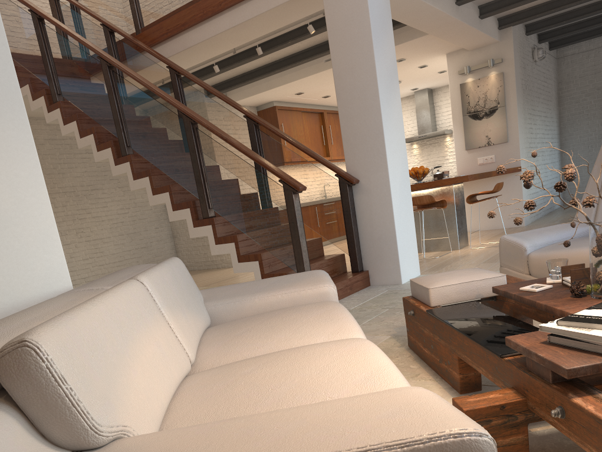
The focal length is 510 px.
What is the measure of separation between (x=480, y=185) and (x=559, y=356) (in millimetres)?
7602

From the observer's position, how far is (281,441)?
0.85 m

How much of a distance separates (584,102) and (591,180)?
8294 millimetres

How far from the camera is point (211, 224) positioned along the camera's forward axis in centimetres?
495

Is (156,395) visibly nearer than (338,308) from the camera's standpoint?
Yes

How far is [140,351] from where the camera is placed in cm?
141

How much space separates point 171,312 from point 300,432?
46.1 inches

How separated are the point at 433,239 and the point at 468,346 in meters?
4.93

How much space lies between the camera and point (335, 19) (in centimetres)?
508

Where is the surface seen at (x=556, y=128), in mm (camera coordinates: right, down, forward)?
(4989, -1861, 10571)

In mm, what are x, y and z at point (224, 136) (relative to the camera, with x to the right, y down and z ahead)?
(-672, -769, 4727)

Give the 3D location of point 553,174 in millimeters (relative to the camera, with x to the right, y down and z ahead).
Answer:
(4860, -962, 10231)

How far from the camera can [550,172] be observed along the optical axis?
9.97 metres

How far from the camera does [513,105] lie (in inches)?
323

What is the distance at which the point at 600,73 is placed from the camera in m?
10.4

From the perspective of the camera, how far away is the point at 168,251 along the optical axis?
396 inches

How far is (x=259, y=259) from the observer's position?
4670 millimetres

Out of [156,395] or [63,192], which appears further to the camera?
[63,192]

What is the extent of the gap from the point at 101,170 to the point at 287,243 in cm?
581

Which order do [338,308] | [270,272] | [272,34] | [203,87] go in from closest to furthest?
[338,308]
[270,272]
[203,87]
[272,34]

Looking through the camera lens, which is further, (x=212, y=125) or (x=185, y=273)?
(x=212, y=125)

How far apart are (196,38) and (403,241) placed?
3.41 meters

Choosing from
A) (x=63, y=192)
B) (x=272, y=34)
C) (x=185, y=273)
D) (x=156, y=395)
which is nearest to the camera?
(x=156, y=395)
